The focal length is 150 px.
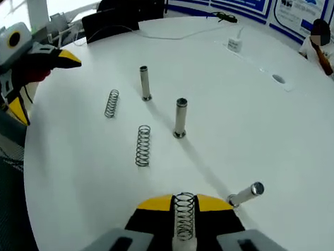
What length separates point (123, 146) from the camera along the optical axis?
18.6 cm

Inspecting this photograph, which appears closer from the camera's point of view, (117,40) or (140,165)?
(140,165)

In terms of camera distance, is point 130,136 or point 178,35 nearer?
point 130,136

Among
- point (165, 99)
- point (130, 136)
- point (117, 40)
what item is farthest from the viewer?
point (117, 40)

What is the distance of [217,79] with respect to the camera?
278 mm

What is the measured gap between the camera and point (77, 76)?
306mm

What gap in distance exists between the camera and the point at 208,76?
0.286 metres

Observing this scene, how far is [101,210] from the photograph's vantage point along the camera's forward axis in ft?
0.443

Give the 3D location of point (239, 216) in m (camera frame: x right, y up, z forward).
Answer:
(0.076, -0.100, 0.126)

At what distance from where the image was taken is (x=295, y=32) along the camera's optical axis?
1.035 m

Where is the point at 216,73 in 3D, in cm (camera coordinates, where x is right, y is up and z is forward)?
(10.3, 11.1, 29.2)

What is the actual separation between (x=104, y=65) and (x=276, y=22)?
7.115 ft

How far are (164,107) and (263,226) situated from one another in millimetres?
216

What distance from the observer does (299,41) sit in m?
1.053

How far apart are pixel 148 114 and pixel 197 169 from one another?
109 millimetres

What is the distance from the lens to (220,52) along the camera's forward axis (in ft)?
1.209

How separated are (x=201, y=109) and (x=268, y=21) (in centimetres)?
219.4
